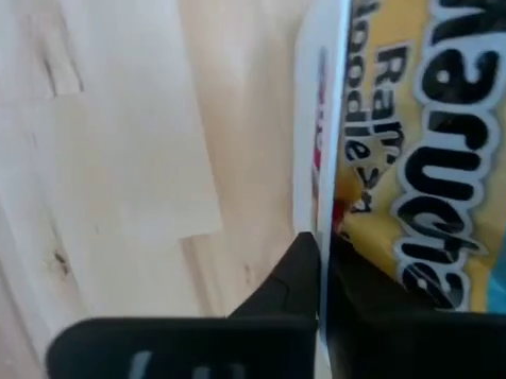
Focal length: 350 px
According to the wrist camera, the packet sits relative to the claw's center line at four centimetres up.
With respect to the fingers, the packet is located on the right.
